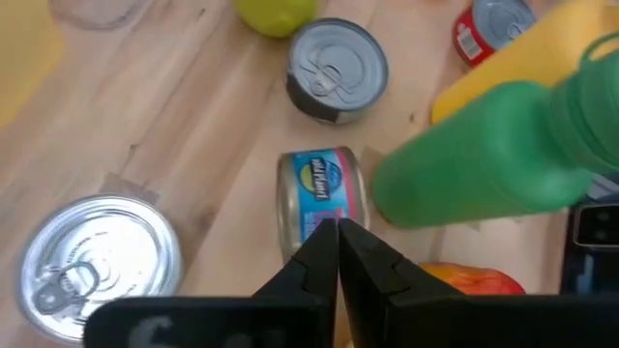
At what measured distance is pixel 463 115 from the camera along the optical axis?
6.90 inches

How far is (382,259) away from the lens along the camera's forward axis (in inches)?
2.88

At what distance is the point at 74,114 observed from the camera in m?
0.230

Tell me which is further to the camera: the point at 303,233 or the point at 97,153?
the point at 97,153

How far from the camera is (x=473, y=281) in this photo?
22.4 centimetres

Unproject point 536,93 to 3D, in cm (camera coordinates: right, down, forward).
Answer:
(11.3, -4.2, 15.5)

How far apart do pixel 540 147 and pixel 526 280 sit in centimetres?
21.1

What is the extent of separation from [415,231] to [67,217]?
0.837 ft

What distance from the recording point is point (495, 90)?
167mm

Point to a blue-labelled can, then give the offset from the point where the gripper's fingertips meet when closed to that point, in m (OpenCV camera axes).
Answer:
(319, 197), offset (-0.006, -0.008, 0.067)

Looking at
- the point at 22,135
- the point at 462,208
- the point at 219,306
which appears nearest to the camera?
the point at 219,306

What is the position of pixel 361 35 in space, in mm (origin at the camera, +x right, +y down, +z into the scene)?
(44, -125, 275)

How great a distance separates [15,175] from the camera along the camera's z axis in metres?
0.212

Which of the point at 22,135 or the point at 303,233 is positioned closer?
the point at 303,233

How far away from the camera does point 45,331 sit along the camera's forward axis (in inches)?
6.70

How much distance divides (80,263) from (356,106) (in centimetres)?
21.6

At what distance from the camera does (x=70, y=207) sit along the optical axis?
0.185m

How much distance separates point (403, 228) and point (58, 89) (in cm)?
29.1
